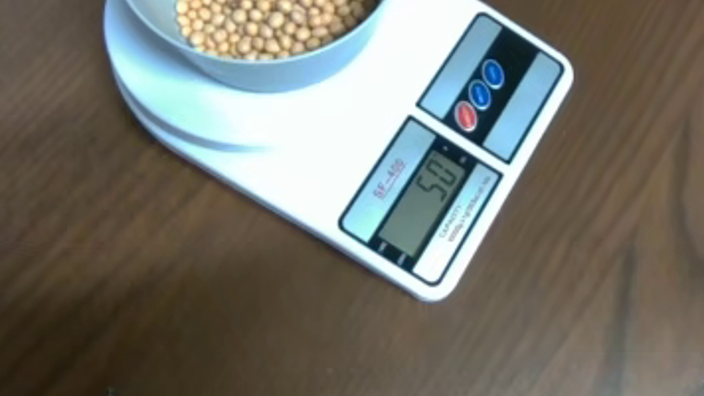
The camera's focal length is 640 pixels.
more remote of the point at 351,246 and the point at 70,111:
The point at 70,111
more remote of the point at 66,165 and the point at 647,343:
The point at 66,165
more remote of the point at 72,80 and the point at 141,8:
The point at 72,80
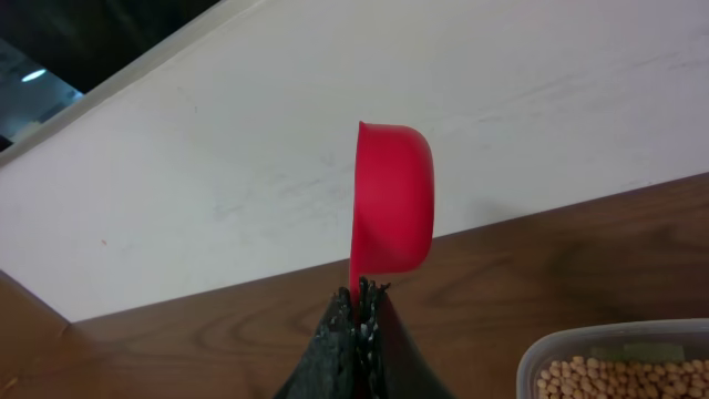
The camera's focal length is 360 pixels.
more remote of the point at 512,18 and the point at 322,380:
The point at 512,18
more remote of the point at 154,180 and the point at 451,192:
The point at 154,180
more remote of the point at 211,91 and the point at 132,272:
The point at 132,272
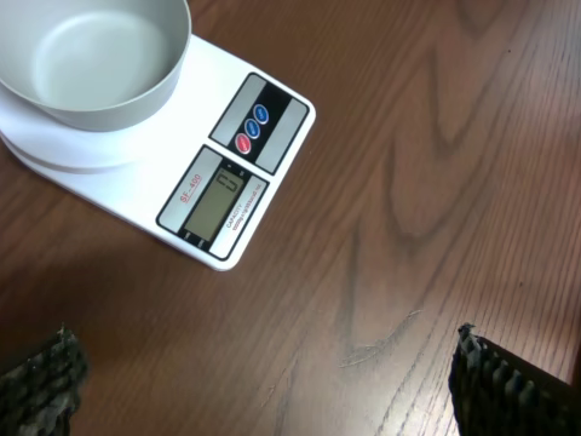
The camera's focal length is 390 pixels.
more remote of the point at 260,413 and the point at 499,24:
The point at 499,24
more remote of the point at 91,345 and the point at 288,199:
The point at 288,199
